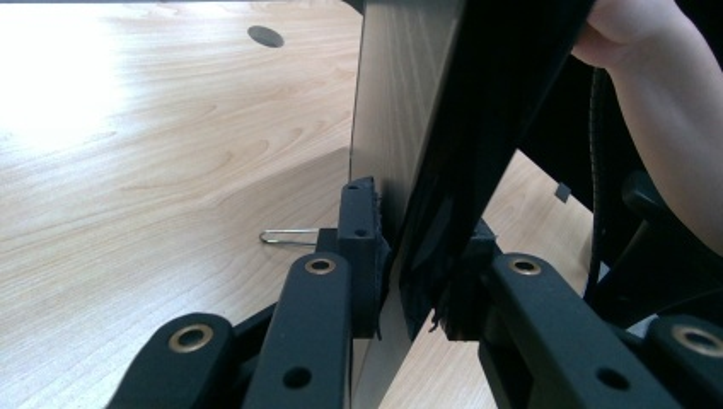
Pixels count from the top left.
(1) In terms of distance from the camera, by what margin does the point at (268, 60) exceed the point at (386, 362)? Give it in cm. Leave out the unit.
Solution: 36.2
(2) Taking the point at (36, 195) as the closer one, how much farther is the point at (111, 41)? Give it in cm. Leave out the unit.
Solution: 12.1
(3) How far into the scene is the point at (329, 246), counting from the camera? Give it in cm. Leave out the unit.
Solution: 9.4
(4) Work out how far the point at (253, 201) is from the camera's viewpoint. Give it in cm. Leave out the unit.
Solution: 32.6
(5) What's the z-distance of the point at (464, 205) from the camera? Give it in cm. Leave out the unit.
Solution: 6.8
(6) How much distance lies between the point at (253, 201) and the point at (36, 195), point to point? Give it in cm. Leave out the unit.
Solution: 14.8
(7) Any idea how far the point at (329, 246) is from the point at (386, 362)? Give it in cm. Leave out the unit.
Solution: 4.0
